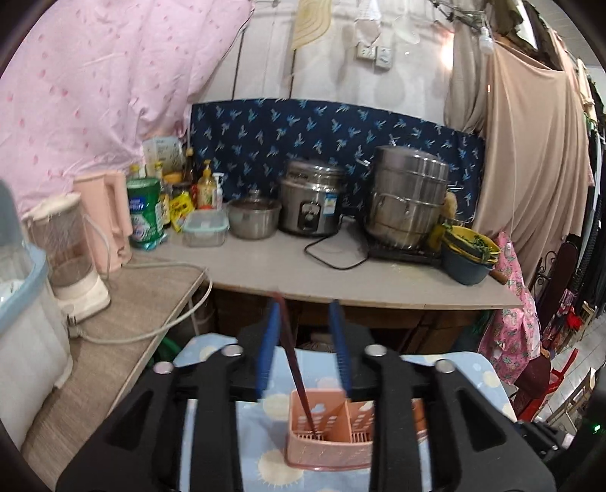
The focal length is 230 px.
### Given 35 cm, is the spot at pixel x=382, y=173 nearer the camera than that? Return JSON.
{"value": false}

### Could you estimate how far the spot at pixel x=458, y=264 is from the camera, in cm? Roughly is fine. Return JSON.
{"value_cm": 65}

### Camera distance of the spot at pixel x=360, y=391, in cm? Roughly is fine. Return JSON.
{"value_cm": 6}

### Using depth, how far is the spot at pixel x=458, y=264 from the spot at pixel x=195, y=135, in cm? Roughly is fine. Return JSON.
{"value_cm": 124}

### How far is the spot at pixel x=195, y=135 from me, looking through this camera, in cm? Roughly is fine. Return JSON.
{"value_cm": 95}

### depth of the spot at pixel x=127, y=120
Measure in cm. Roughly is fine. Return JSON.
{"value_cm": 53}

